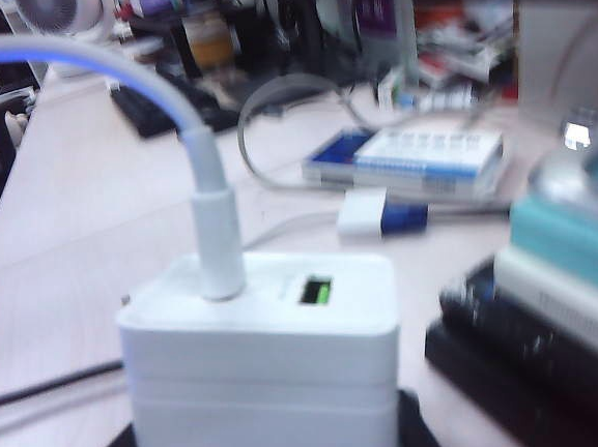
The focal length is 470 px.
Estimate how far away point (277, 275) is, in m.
0.082
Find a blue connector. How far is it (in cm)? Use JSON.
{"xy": [405, 217], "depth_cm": 39.6}
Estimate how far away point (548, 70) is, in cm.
49.3
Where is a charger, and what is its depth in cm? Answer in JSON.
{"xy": [262, 359], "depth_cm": 6.7}
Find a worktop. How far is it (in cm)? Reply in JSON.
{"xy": [81, 240], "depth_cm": 50.7}
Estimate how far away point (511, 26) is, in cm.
64.3
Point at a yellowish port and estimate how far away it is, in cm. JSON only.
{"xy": [317, 290], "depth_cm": 7.7}
